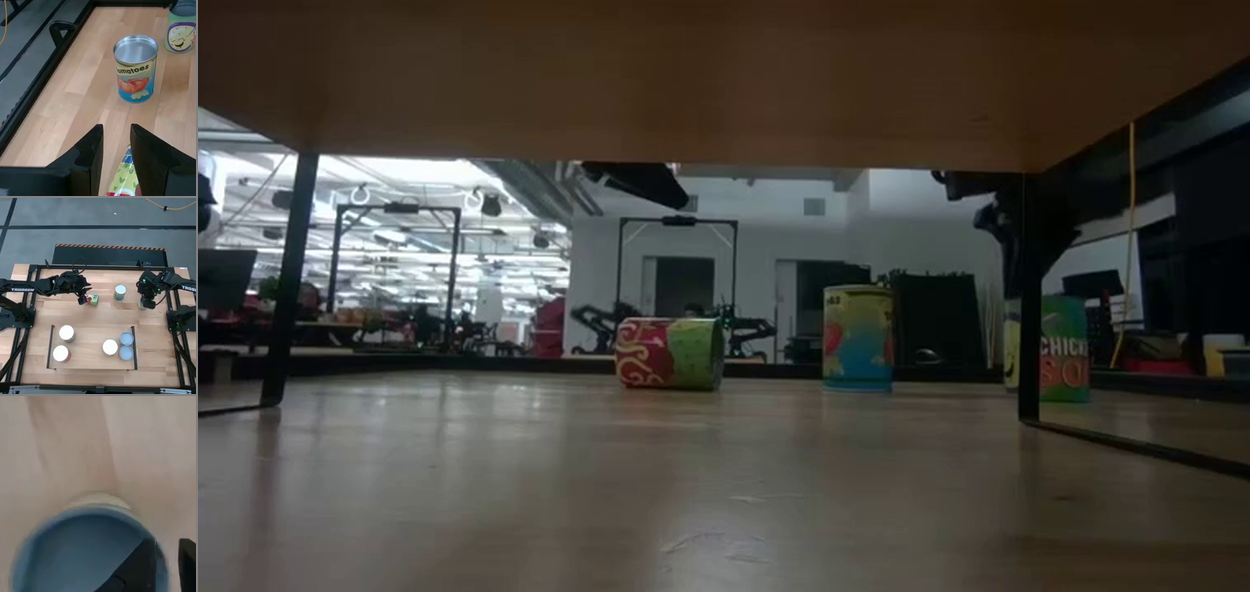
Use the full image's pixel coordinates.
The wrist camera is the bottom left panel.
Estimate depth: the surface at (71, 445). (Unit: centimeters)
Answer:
18.6 cm
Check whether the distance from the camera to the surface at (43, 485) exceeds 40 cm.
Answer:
nope
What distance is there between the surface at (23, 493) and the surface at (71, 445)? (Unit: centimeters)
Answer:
4.4 cm
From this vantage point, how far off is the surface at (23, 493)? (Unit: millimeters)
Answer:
190 mm
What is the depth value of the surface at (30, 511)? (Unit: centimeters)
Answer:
19.1 cm
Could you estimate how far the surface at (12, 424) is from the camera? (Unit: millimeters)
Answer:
187 mm
